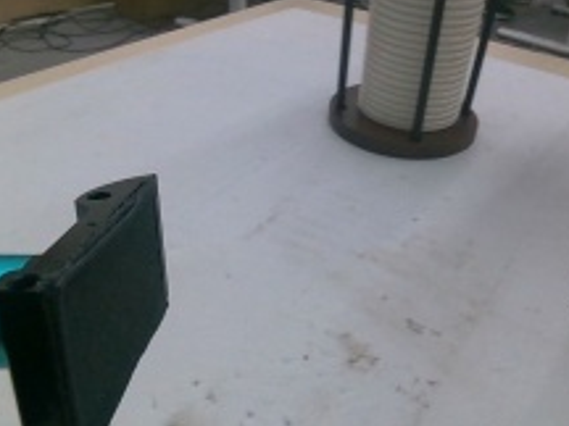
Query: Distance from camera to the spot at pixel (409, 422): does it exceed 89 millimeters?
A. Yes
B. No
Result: A. Yes
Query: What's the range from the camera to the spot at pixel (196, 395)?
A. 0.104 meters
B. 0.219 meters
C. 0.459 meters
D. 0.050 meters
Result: B. 0.219 meters
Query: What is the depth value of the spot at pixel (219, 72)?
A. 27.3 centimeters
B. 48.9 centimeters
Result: B. 48.9 centimeters
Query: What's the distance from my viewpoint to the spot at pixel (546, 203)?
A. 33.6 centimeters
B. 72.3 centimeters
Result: A. 33.6 centimeters
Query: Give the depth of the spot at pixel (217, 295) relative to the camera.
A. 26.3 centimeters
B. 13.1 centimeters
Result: A. 26.3 centimeters
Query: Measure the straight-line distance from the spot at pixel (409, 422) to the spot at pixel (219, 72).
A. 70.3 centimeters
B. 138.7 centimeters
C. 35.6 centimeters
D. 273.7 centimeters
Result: C. 35.6 centimeters
